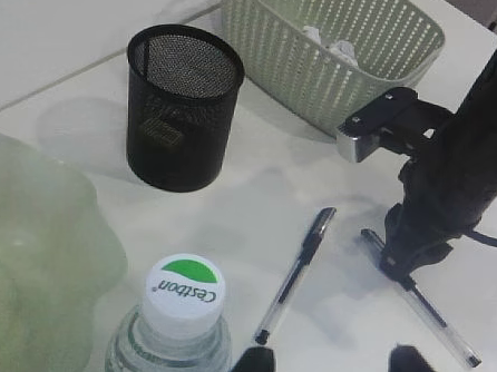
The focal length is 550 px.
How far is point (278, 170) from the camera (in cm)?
51.3
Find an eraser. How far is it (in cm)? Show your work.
Location: (166, 128)
Edges: (142, 122), (179, 144)
Apparent size = √((179 - 142)² + (144 - 122)²) = 43 px
Real size ≈ 3.1 cm
Depth = focal length · real size / apparent size = 550 · 3.1 / 43 = 39.7 cm
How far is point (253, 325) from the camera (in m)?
0.415
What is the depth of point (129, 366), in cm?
24.0
